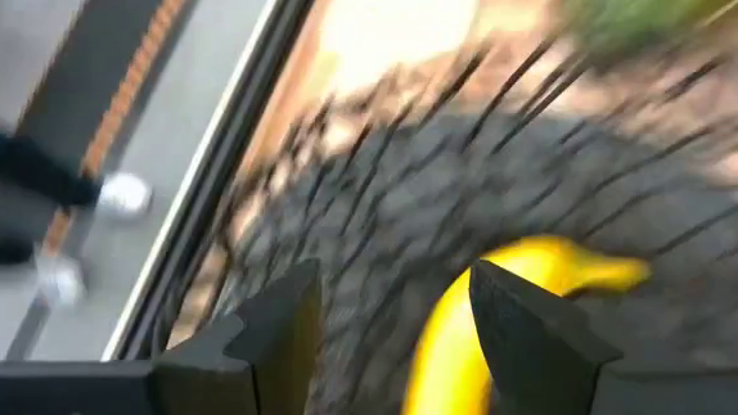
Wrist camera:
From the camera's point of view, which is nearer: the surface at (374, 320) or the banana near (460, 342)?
the banana near (460, 342)
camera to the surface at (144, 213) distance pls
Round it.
129 centimeters
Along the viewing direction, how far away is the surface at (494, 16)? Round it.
29 centimeters
